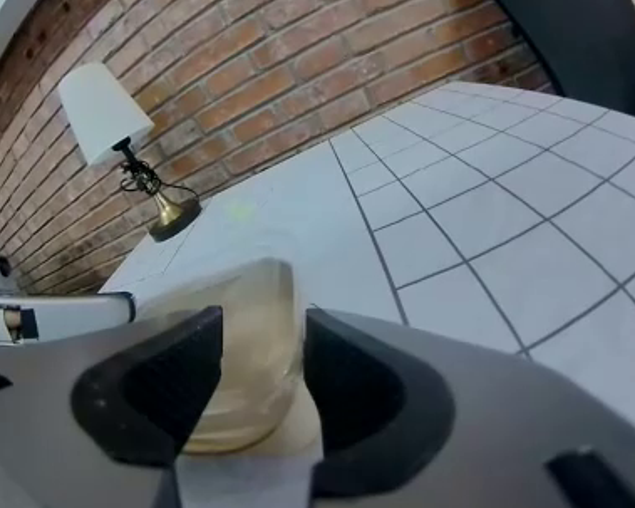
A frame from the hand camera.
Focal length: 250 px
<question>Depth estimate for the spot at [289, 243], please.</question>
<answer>282mm</answer>
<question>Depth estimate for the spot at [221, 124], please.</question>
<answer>478mm</answer>
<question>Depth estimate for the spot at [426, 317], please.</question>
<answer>158mm</answer>
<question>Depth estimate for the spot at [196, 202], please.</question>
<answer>508mm</answer>
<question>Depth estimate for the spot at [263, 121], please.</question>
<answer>483mm</answer>
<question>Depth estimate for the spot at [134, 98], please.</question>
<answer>410mm</answer>
